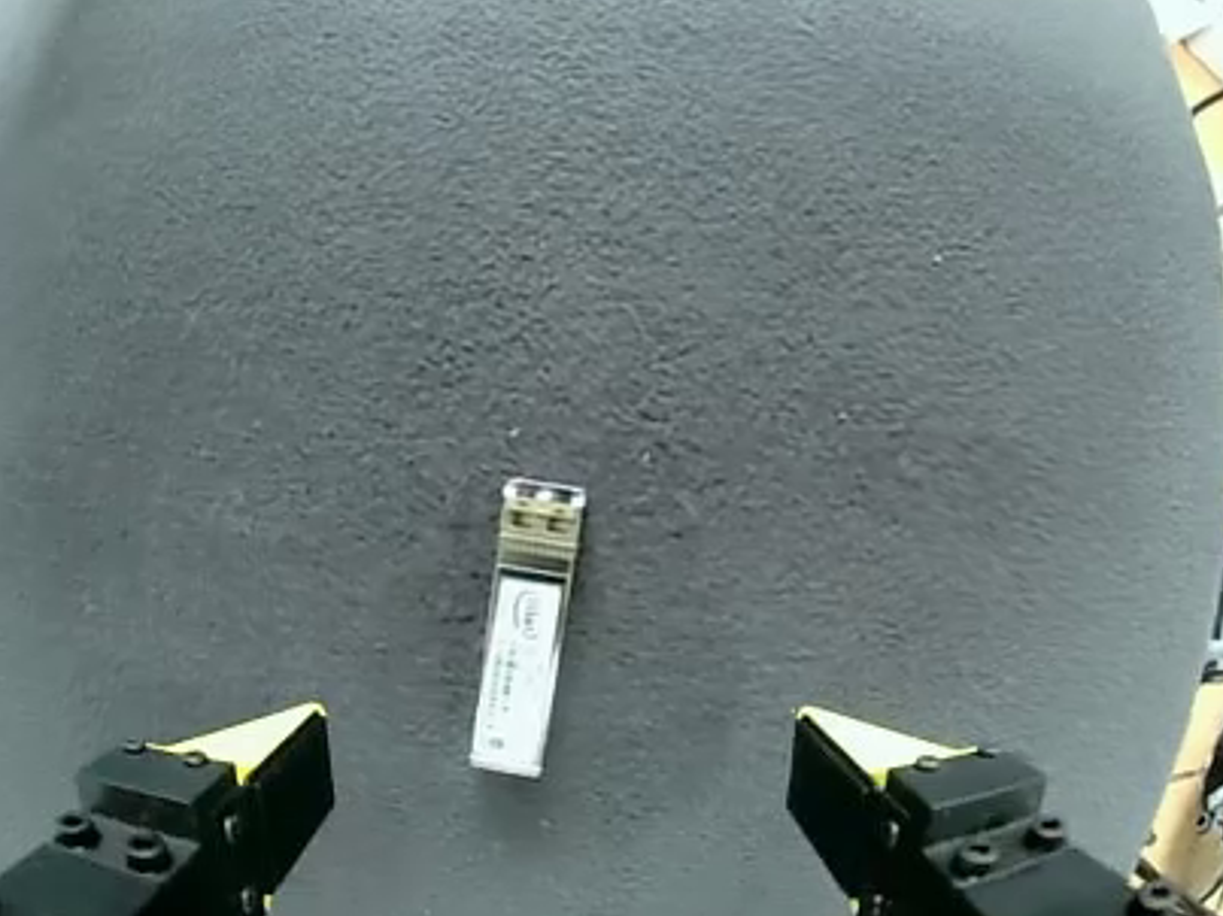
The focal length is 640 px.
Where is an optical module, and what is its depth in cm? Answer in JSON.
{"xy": [523, 668], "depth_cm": 11.1}
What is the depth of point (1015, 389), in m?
0.11
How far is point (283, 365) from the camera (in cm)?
12.1
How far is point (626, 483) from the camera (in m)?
0.12
